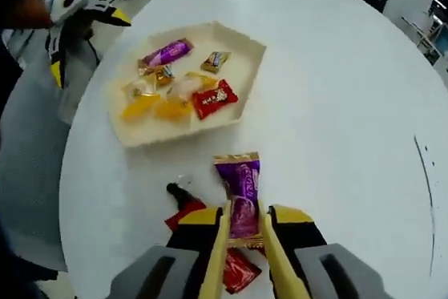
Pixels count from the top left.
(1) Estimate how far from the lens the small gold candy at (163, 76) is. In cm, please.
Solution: 19.2 cm
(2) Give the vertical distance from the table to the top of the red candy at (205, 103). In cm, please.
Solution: 2.1 cm
